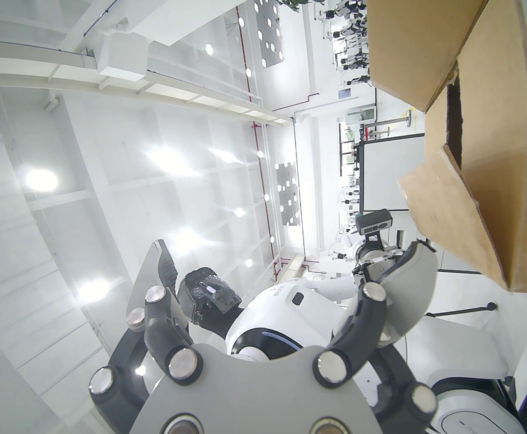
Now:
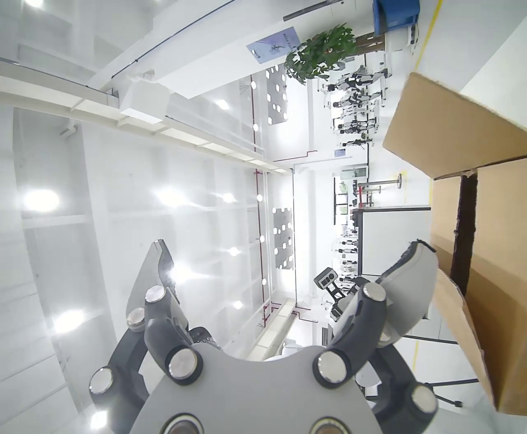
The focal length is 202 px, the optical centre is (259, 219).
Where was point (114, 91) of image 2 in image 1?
[89, 51]
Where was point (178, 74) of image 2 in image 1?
[153, 19]
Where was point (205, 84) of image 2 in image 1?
[184, 27]
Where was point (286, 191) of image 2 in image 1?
[288, 143]
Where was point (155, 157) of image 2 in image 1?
[145, 120]
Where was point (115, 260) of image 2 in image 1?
[127, 227]
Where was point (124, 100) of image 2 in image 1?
[101, 59]
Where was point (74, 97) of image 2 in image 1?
[48, 65]
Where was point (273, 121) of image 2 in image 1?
[268, 62]
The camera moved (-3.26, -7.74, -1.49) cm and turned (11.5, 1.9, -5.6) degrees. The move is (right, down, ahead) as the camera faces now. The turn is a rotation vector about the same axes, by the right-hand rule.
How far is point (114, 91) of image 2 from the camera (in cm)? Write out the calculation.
Same point in image 1: (89, 51)
Lens distortion: too large to triangulate
Depth: about 279.2 cm
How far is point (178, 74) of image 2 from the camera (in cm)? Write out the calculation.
Same point in image 1: (153, 19)
Lens distortion: too large to triangulate
Depth: about 266.4 cm
